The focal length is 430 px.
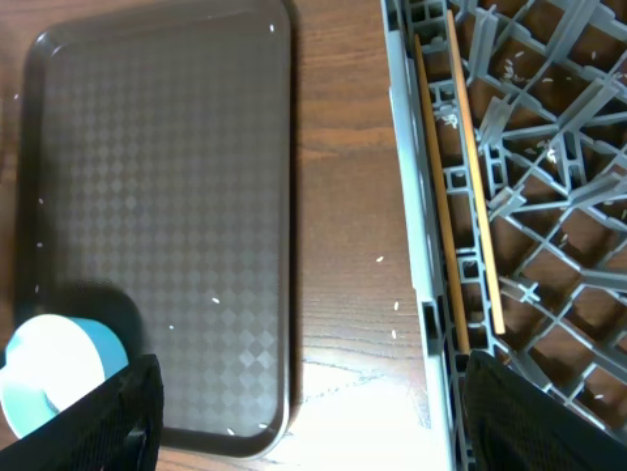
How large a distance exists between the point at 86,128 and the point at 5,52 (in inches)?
6.04

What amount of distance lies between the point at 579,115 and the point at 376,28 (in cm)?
17.4

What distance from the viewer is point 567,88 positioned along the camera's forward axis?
303 mm

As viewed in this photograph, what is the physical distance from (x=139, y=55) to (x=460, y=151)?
12.75 inches

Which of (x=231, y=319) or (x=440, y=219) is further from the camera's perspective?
(x=231, y=319)

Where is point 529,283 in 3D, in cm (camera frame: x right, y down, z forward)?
(12.7, 2.8, 24.7)

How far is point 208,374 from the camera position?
38.1 cm

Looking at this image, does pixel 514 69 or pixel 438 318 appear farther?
pixel 514 69

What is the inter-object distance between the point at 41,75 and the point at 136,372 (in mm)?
491

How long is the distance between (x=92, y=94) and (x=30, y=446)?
0.454 metres

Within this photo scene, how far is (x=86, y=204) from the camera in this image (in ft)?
1.409

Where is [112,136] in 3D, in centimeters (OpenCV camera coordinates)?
(-20.1, -9.9, 42.5)

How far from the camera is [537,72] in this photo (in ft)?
0.979

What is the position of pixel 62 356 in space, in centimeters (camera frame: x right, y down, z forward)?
(-24.9, 12.0, 42.0)

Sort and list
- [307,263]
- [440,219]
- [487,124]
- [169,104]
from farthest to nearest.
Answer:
[169,104]
[307,263]
[440,219]
[487,124]

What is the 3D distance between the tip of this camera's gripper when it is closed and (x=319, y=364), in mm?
268

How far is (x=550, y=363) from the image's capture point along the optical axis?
301 mm

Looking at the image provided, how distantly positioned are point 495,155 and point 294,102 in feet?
0.566

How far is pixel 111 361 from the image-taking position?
394 millimetres

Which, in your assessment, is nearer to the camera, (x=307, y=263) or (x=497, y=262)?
(x=497, y=262)

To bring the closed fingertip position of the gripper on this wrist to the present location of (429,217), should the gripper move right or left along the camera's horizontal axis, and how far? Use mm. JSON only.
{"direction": "right", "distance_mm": 71}

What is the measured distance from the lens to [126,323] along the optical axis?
40.9 centimetres

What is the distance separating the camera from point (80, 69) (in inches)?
17.38

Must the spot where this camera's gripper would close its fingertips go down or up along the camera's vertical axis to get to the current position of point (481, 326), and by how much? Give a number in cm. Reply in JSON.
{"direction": "down", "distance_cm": 3.1}

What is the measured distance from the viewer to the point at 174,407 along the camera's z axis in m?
0.389

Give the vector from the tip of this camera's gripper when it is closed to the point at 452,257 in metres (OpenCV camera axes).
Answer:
(0.100, -0.019, 0.211)

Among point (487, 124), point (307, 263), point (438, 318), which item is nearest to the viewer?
point (438, 318)
